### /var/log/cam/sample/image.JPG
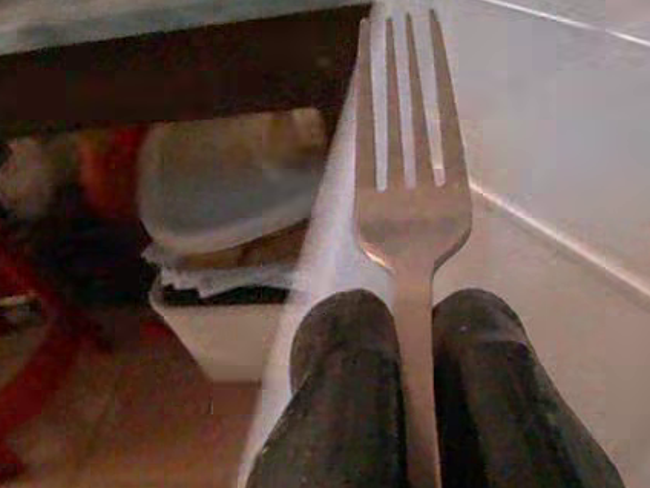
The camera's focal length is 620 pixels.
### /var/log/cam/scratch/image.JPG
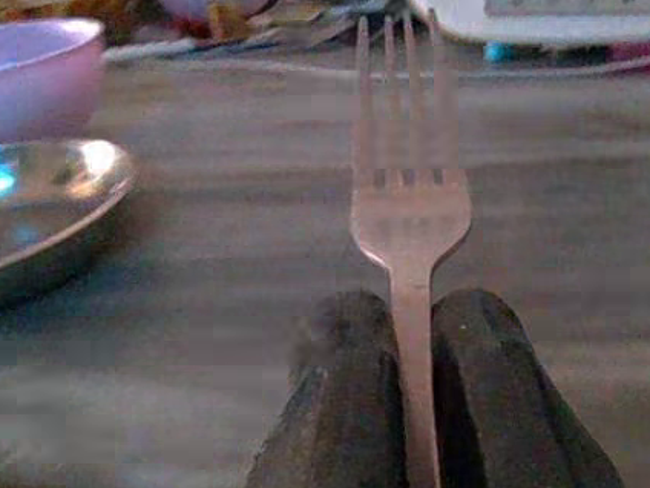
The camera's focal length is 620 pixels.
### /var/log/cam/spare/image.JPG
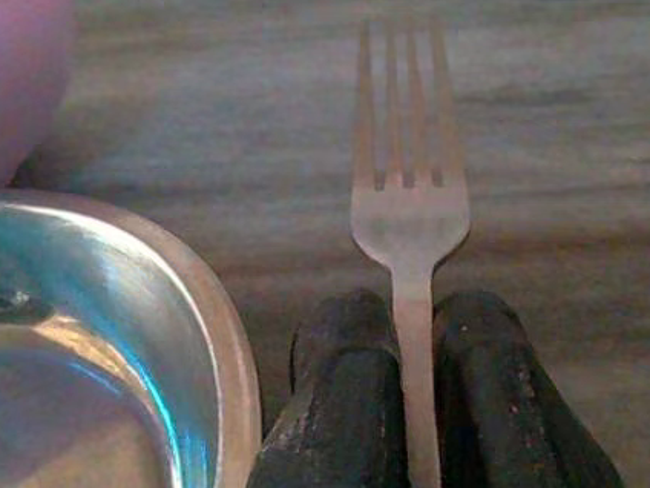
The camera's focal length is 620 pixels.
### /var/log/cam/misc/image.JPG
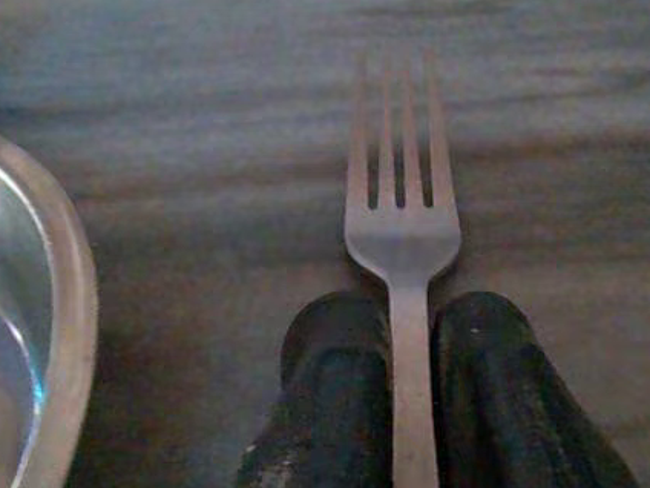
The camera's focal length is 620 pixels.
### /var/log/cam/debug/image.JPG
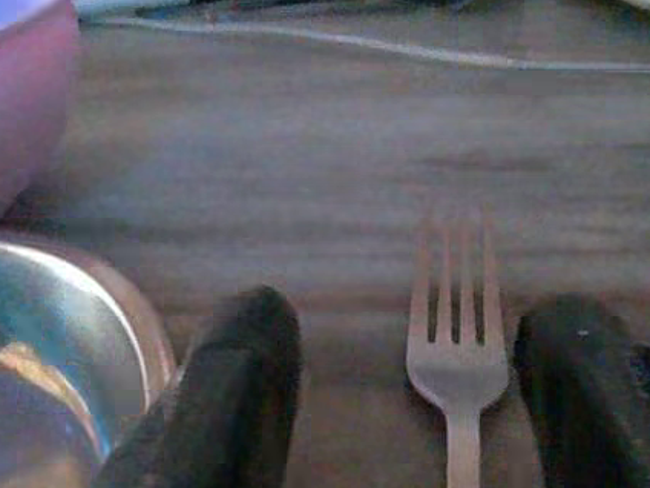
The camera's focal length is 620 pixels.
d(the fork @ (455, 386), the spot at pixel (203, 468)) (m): 0.073
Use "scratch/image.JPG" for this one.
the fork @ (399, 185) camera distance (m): 0.128
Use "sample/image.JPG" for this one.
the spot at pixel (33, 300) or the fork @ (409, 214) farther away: spot at pixel (33, 300)
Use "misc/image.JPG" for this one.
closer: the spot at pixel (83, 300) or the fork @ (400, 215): spot at pixel (83, 300)
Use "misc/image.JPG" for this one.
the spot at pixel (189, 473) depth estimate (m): 0.094
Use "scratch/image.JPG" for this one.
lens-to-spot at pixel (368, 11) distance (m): 0.630
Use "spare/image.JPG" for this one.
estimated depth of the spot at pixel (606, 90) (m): 0.188
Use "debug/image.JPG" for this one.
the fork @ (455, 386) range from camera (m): 0.121
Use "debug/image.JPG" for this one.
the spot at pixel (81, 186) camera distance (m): 0.201
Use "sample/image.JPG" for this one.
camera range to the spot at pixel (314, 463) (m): 0.061
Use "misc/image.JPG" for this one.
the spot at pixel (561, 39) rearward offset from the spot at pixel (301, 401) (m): 0.102
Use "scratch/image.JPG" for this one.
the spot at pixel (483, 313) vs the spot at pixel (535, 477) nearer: spot at pixel (535, 477)
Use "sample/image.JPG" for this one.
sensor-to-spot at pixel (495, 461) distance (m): 0.062
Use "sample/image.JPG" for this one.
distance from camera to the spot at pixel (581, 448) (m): 0.062
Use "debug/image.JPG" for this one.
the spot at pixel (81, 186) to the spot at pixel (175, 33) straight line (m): 0.150
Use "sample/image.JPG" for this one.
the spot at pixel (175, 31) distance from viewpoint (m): 0.380
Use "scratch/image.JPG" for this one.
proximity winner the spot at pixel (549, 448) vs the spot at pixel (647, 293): spot at pixel (549, 448)
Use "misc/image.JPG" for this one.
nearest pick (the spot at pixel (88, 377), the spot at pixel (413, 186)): spot at pixel (88, 377)
